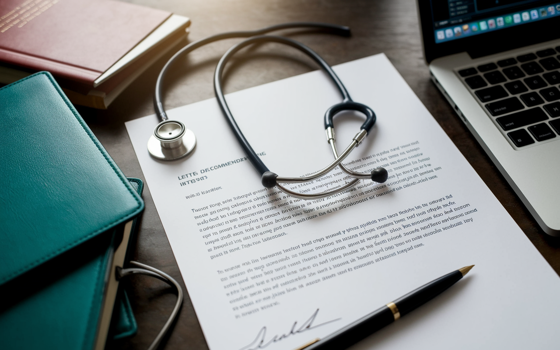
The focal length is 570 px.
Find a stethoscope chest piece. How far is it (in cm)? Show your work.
Pixel: (171, 140)
Endpoints: (148, 145), (195, 137)
Apparent size = √((195 − 148)² + (145 − 137)²) = 48 px
Real size ≈ 4.1 cm
Distance from the camera = focal length × real size ÷ apparent size = 570 × 4.1 ÷ 48 = 48.7 cm
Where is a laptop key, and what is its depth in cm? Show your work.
Pixel: (522, 119)
Endpoints: (498, 123), (545, 113)
Apparent size = √((545 − 498)² + (123 − 113)²) = 48 px
Real size ≈ 4.1 cm
Distance from the camera = focal length × real size ÷ apparent size = 570 × 4.1 ÷ 48 = 48.7 cm
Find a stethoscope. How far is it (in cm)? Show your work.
Pixel: (186, 141)
Endpoints: (154, 96), (369, 130)
Apparent size = √((369 − 154)² + (130 − 96)²) = 218 px
Real size ≈ 18.6 cm
Distance from the camera = focal length × real size ÷ apparent size = 570 × 18.6 ÷ 218 = 48.6 cm
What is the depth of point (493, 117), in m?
0.483
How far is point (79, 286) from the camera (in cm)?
36.6
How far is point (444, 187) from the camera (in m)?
0.457
